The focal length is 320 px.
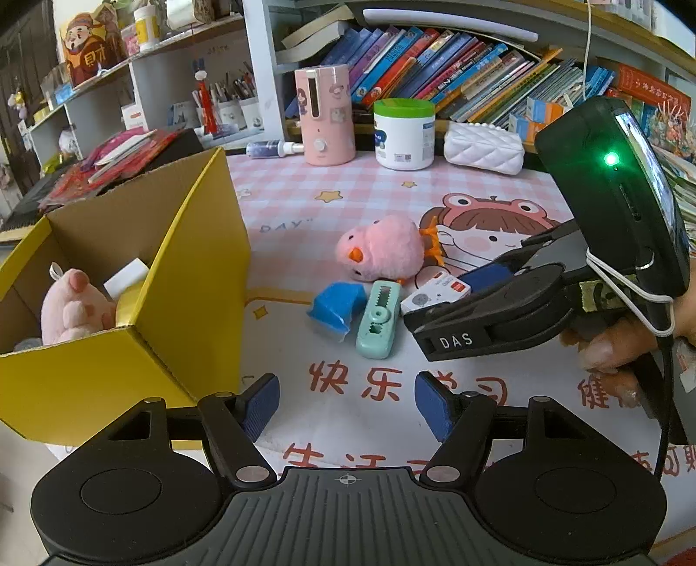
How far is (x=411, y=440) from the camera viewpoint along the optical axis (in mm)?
184

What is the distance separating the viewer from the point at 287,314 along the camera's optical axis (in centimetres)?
26.7

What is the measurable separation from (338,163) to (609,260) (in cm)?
45.9

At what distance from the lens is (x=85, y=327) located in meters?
0.20

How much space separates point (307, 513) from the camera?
0.05m

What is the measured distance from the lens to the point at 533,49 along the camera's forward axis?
38.9cm

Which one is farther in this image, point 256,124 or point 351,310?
point 256,124

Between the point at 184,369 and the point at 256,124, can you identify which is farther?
the point at 256,124

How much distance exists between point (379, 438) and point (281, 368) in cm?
8.7

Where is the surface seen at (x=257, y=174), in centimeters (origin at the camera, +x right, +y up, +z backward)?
(-15.4, 21.0, -49.8)

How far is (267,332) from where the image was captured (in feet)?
0.83

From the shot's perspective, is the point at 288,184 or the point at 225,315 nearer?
the point at 225,315

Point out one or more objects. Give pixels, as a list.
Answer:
- yellow box (131, 305)

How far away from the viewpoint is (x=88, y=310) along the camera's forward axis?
209 mm

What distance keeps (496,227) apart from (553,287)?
0.832 feet

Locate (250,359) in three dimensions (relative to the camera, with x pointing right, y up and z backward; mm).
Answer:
(-75, -45, -236)

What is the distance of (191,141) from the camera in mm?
613

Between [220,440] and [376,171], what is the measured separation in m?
0.46
